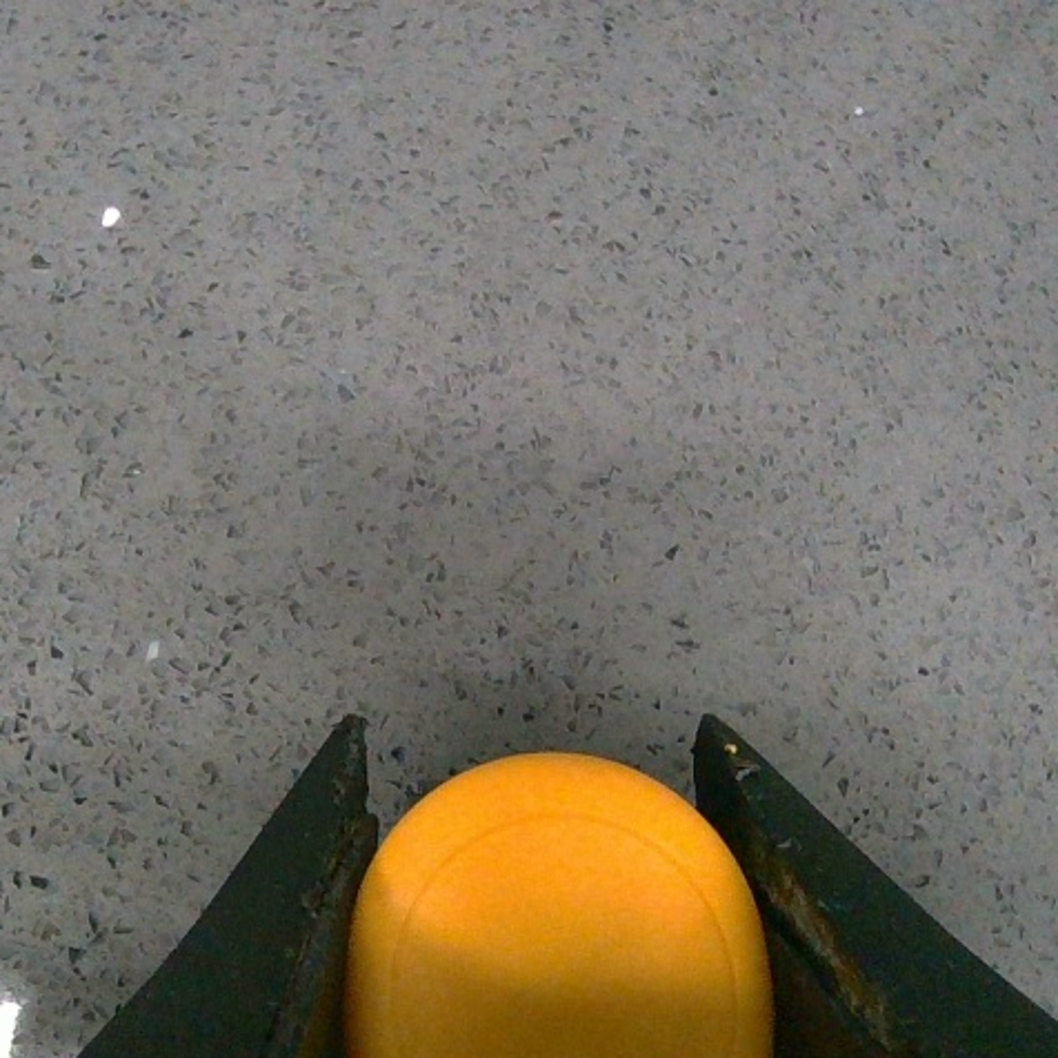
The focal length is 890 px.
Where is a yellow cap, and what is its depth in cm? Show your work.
Location: (556, 916)
Opposite edges: (356, 910), (754, 910)
Span in the image = 754 − 356 = 398 px
Physical span ≈ 3.4 cm
Distance = focal length × physical span ÷ span in the image = 890 × 3.4 ÷ 398 = 7.6 cm
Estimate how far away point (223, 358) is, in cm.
17.0
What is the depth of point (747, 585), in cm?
17.2
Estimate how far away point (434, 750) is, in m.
0.153
